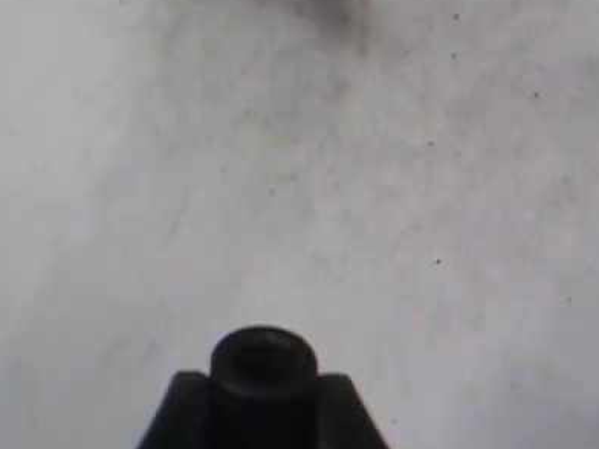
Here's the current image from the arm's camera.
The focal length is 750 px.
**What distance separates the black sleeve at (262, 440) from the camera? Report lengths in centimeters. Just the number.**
10.2

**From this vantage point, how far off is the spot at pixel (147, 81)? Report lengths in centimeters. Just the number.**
32.8

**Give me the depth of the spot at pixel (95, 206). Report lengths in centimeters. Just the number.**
34.0

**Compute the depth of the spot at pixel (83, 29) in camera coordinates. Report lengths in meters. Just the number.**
0.338

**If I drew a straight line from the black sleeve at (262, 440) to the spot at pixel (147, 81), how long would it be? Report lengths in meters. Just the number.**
0.250

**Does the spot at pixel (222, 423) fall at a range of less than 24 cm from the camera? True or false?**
true

